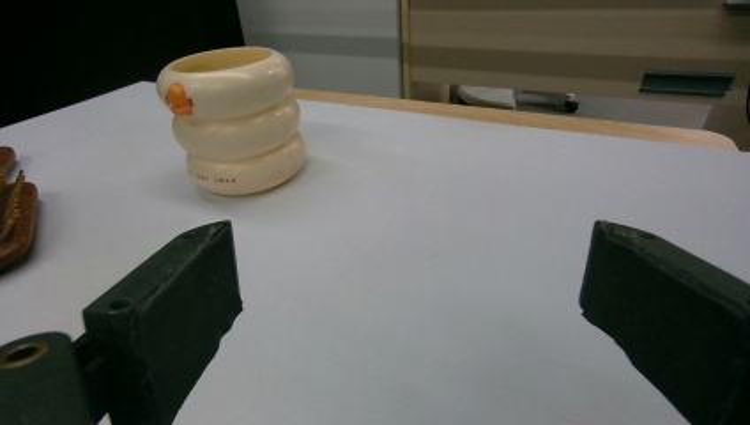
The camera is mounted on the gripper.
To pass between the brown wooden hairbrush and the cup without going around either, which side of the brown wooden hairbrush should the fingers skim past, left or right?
right
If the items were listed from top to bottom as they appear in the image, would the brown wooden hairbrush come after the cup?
yes
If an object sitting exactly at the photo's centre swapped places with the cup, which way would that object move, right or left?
left
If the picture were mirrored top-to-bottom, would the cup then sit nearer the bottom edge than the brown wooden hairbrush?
yes
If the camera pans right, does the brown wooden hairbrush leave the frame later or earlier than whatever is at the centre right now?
earlier
